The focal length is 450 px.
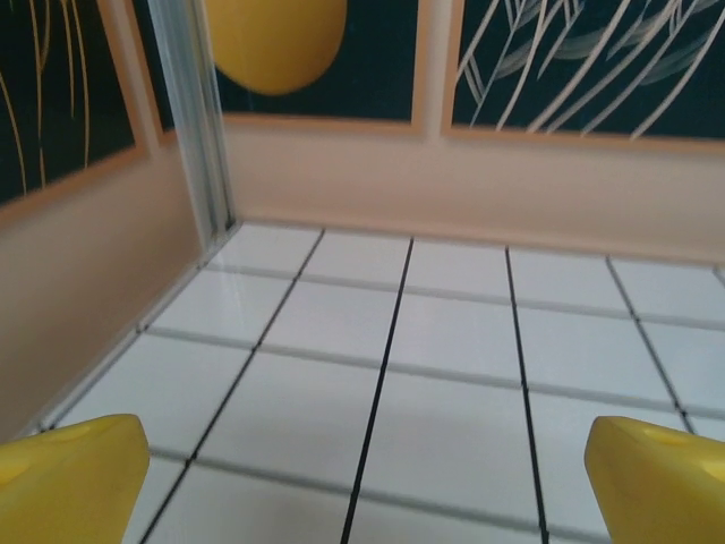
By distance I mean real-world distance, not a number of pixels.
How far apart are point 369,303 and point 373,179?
17.9 centimetres

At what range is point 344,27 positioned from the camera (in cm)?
43.8

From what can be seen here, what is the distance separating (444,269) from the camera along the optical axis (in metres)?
0.44

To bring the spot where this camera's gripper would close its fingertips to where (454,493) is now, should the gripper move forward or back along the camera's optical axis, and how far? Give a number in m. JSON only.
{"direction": "forward", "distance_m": 0.153}

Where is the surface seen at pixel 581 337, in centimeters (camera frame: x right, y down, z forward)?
(17.7, 5.0, 35.6)

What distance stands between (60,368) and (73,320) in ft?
0.13

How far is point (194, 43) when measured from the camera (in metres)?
0.46

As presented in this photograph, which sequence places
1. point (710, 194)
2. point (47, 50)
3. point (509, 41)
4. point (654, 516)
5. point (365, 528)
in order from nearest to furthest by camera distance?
point (654, 516) < point (365, 528) < point (47, 50) < point (509, 41) < point (710, 194)

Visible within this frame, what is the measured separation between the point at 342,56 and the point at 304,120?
0.263 ft

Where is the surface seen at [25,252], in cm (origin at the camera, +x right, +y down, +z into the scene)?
(-24.1, -1.6, 32.0)

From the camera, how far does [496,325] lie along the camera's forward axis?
36.7 centimetres

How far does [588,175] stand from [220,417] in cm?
41.9

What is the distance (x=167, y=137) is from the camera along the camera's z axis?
474 millimetres

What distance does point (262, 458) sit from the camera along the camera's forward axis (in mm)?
265

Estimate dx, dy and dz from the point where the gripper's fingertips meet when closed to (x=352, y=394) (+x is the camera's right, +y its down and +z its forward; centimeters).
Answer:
(-0.6, 4.8, 21.3)

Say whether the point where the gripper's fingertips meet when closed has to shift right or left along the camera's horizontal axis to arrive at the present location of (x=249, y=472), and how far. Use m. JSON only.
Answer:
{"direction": "left", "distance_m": 0.065}

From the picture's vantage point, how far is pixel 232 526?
0.758 feet

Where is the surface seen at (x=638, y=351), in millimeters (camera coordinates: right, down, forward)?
(214, 59, 341)

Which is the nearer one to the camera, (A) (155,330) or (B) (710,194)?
(A) (155,330)

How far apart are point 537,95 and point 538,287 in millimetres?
187

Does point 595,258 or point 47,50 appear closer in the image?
point 47,50

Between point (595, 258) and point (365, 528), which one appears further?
point (595, 258)

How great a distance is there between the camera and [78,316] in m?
0.36

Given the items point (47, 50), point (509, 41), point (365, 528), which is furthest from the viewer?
point (509, 41)

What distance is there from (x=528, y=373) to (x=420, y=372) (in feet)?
0.26

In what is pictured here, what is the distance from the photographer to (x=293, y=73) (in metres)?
0.47

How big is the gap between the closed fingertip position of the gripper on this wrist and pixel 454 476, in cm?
18.8
